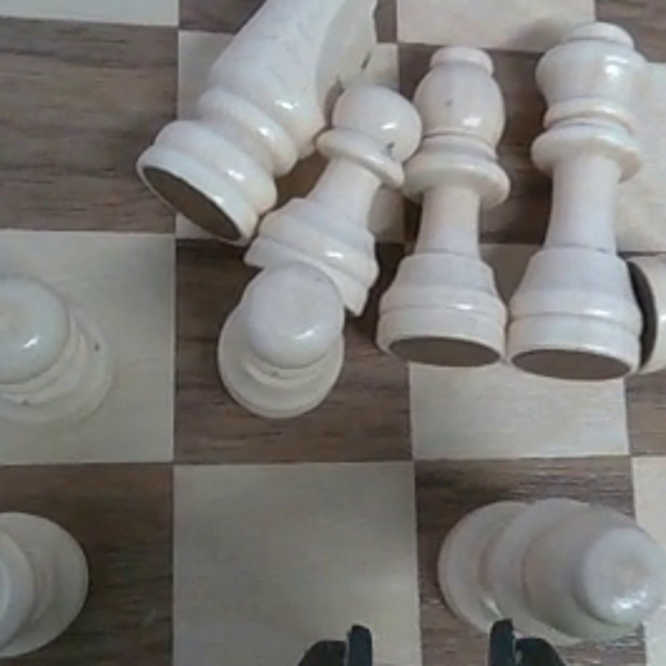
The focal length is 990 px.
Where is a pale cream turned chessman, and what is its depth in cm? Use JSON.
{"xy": [214, 164], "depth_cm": 11.7}
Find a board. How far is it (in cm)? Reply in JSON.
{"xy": [3, 8], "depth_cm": 13.0}
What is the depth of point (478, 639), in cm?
12.7
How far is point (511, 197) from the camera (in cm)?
14.0
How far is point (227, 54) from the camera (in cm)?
12.2
